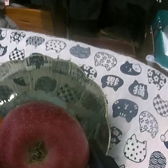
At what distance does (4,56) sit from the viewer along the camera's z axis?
0.302 metres

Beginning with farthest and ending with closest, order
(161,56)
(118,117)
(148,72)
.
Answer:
1. (161,56)
2. (148,72)
3. (118,117)

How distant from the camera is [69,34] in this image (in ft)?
2.666

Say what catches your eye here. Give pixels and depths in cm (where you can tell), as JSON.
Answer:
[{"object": "big red apple", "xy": [42, 135], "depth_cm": 8.7}, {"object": "bowl", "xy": [97, 96]}]

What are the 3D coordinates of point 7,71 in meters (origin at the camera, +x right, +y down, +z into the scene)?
(-0.145, -0.027, 0.261)

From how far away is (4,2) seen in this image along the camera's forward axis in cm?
70.2

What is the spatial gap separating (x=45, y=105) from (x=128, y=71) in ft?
0.646

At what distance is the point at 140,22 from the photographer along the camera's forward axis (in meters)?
0.494

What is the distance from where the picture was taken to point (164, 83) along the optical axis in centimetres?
25.3

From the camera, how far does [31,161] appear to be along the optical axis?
79mm

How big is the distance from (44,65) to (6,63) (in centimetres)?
7.3

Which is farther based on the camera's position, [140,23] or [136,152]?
[140,23]

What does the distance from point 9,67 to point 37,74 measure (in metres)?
0.056

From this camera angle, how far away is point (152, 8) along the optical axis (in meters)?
0.416

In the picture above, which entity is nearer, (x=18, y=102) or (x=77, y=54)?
(x=18, y=102)

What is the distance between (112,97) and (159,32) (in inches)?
11.91

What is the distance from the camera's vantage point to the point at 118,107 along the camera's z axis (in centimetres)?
22.4

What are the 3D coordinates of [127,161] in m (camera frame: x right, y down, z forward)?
(0.065, 0.100, 0.179)
